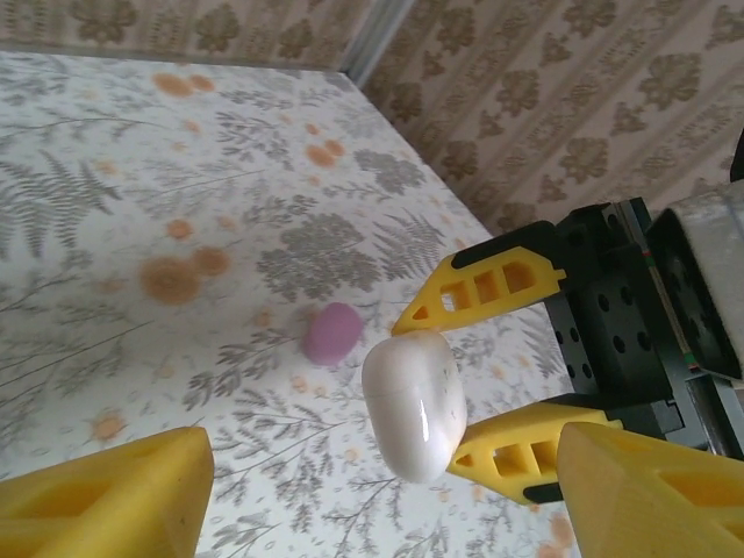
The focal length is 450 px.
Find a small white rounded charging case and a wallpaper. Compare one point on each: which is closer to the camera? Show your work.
Small white rounded charging case: at (414, 395), depth ≈ 12.9 cm
Wallpaper: at (549, 107), depth ≈ 65.5 cm
Comparison: 12.9 < 65.5
Answer: small white rounded charging case
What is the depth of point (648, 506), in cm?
6.5
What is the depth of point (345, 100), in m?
0.705
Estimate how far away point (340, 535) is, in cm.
30.7
